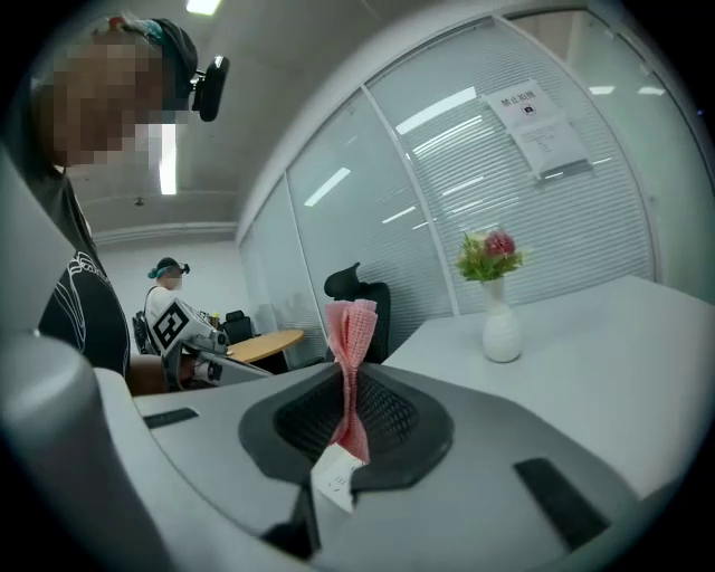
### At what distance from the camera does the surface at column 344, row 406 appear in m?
0.1 meters.

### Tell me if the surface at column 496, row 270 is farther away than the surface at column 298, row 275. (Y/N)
N

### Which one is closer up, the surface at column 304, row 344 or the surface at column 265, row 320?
Closer: the surface at column 304, row 344

